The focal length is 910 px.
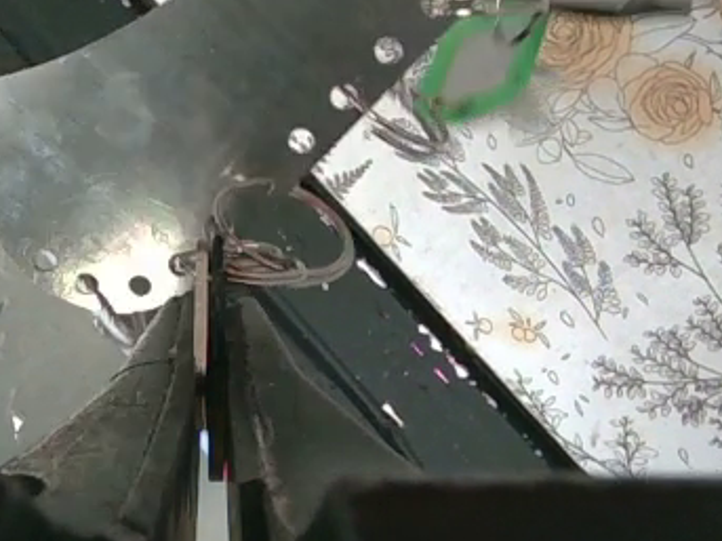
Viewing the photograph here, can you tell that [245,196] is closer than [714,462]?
Yes

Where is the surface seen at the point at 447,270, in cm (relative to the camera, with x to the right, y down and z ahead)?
(3.2, -0.1, 36.3)

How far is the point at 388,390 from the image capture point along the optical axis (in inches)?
15.18

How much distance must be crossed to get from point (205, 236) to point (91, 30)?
28.8 cm

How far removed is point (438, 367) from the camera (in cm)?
37.5

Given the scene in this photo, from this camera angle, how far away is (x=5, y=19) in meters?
0.413

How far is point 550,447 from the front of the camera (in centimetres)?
36.6

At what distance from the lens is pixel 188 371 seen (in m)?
0.107

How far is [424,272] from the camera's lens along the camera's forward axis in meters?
0.367

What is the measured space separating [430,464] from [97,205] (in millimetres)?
265

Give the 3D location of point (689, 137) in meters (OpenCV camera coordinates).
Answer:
(0.107, -0.045, 0.319)

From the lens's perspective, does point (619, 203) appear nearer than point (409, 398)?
Yes

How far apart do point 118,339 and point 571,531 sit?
1.379ft

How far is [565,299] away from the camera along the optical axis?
0.349 meters

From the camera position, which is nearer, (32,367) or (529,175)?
(529,175)

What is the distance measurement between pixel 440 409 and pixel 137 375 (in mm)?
285

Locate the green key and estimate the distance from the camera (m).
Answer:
(480, 64), 0.333 m

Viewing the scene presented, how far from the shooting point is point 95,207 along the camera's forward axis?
5.80 inches

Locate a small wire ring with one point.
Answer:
(276, 262)
